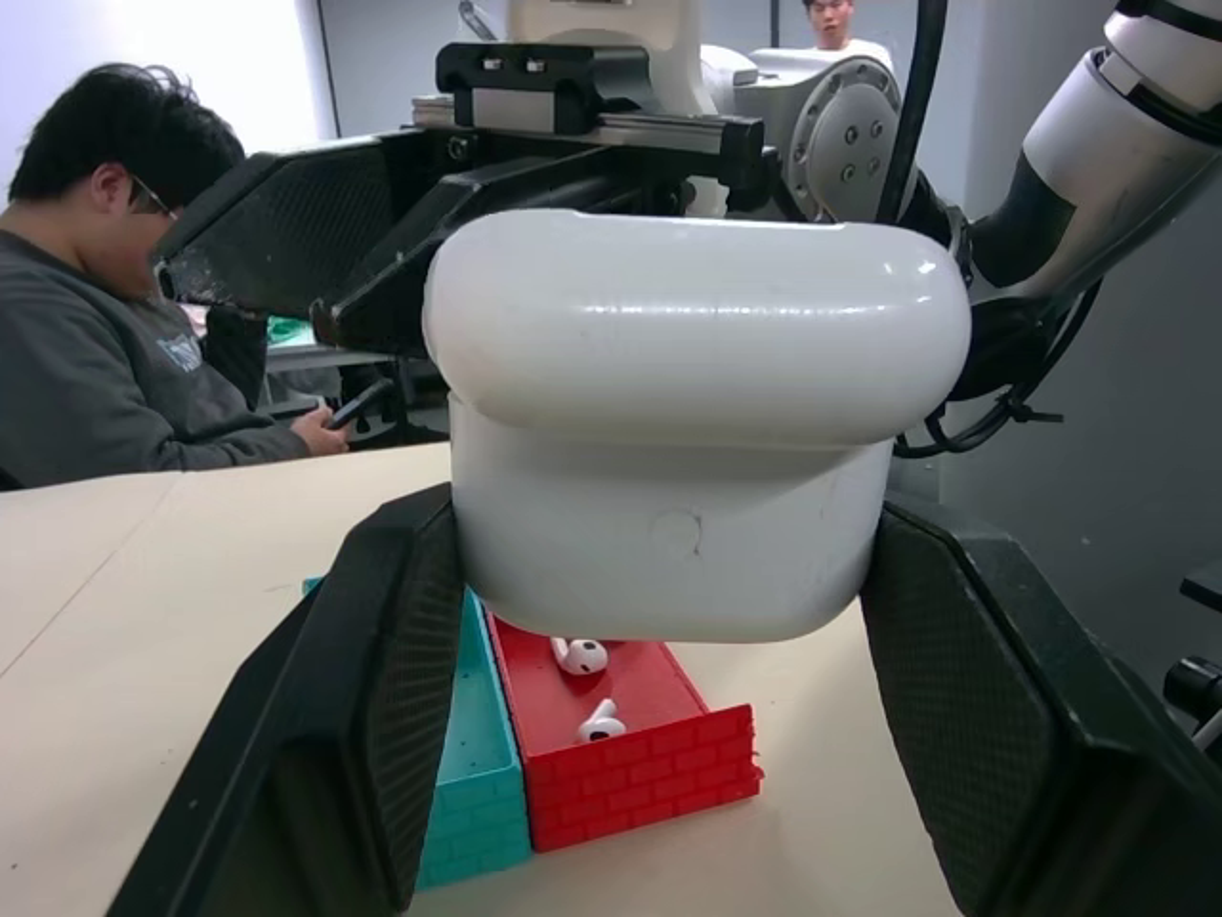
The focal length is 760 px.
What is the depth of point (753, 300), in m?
0.070
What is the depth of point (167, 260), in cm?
11.8
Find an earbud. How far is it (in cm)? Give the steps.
Location: (583, 658)
Opposite edges: (555, 656), (608, 659)
Size in pixels = sqrt((608 - 555)^2 + (659 - 656)^2) = 53 px
Actual size ≈ 2.2 cm
Depth = focal length * actual size / size in pixels = 760 * 2.2 / 53 = 31.5 cm
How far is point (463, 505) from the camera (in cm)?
8.8
